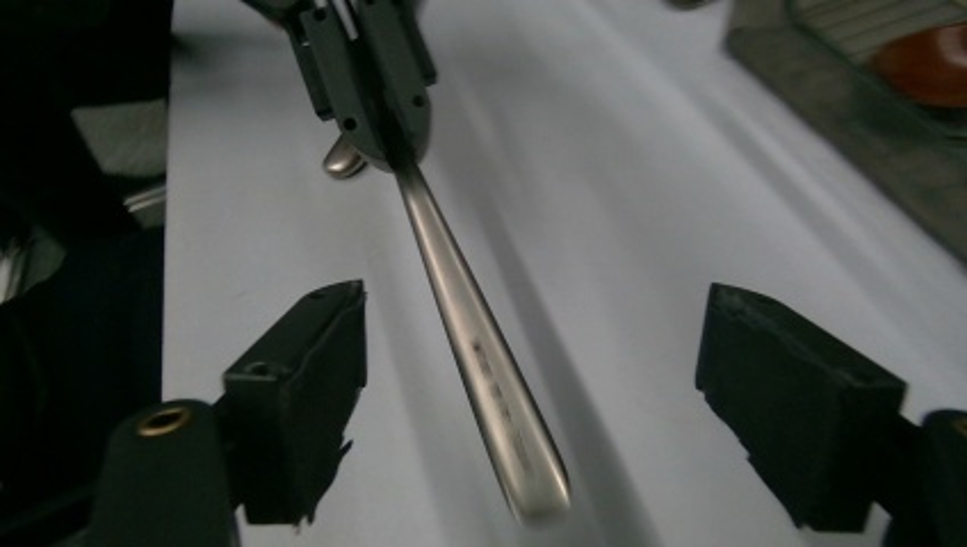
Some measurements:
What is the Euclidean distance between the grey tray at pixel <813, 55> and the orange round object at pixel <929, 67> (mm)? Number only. 41
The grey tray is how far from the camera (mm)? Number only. 178
